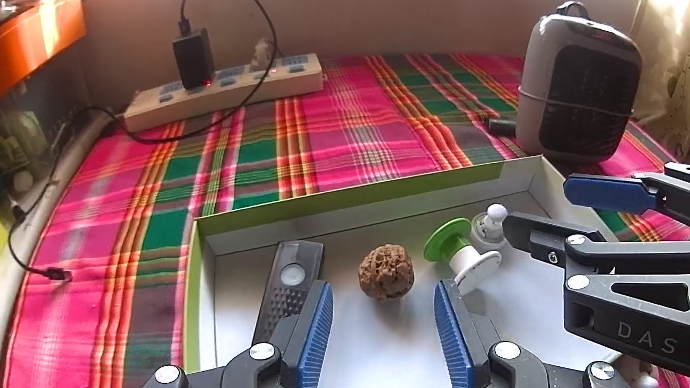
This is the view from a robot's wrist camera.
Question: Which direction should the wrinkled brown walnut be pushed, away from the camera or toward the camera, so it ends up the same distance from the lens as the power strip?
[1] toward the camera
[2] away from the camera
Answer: 2

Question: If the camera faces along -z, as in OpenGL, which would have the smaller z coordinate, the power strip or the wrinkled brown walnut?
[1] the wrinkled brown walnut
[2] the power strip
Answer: 2

